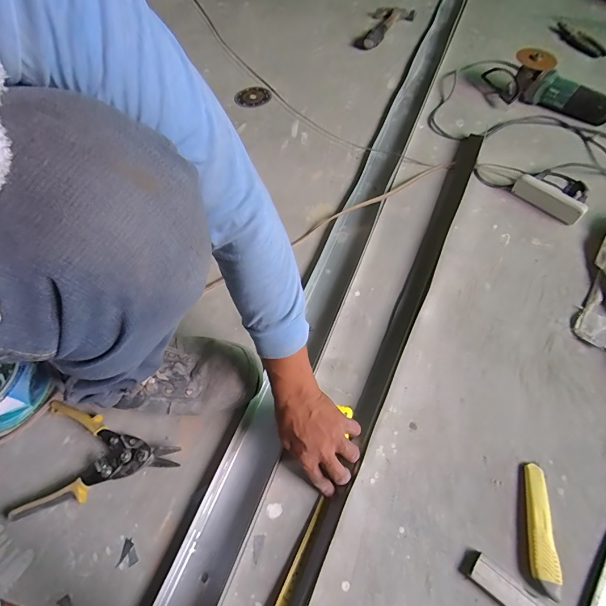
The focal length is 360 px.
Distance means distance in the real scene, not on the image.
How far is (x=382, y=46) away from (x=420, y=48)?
0.400 feet

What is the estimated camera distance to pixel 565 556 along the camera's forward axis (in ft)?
1.473

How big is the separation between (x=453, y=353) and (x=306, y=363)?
288mm

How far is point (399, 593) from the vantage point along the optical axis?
431 mm

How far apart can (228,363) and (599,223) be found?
2.649 feet

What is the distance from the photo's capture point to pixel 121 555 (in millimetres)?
461

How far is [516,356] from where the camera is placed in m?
0.594

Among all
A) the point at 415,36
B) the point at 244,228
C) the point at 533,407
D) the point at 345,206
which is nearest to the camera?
the point at 244,228

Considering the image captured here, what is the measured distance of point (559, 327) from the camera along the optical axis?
2.093 feet

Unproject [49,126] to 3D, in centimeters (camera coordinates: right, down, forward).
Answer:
(-11.6, -8.1, 16.7)

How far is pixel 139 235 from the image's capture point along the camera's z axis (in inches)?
7.21

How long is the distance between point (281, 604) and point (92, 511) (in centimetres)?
29.0

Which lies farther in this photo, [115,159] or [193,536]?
[193,536]

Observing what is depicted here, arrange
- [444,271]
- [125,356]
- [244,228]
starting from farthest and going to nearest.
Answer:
1. [444,271]
2. [244,228]
3. [125,356]

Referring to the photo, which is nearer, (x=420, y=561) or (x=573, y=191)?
(x=420, y=561)

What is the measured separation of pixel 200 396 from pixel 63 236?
407mm

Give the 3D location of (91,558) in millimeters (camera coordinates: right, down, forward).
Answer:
(-283, 342, 460)

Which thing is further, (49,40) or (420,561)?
(420,561)

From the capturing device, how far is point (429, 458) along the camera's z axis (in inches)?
20.49

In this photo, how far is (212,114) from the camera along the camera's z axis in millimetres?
283

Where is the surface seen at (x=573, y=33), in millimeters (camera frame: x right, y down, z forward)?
(872, -866, 1195)

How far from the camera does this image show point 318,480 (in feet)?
1.542

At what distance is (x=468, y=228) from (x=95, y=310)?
0.755 metres
